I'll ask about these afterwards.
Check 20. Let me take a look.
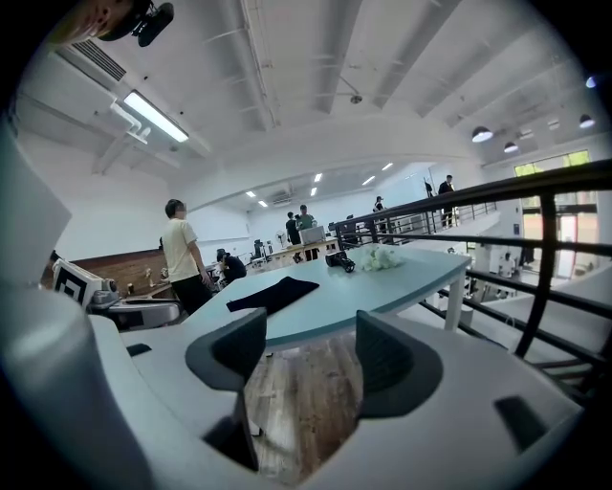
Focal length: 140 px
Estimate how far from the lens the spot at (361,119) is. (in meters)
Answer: 2.71 metres
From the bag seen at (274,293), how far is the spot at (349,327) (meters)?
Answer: 0.36 metres
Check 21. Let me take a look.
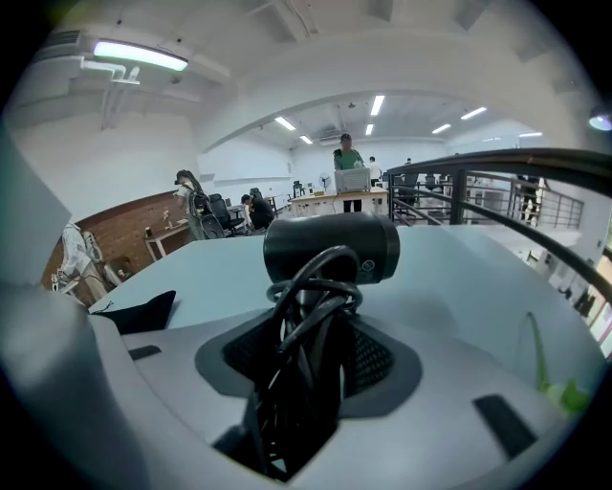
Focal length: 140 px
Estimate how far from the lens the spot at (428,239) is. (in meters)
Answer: 0.29 metres
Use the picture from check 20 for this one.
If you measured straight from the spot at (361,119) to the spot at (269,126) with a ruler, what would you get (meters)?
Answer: 2.17 metres
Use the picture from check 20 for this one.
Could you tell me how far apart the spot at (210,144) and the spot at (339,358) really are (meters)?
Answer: 4.13 metres
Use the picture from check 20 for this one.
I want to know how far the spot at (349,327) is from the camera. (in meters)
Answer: 0.34 metres
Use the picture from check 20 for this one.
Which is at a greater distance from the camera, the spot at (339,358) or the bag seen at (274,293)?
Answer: The spot at (339,358)
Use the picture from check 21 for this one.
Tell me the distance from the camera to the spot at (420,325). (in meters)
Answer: 0.12 metres
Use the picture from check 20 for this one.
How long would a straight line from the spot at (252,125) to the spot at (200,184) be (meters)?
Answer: 1.72 metres
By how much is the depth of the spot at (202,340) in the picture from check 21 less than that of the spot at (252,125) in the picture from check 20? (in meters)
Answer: 2.31 metres
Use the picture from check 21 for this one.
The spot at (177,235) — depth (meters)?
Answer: 2.38 metres
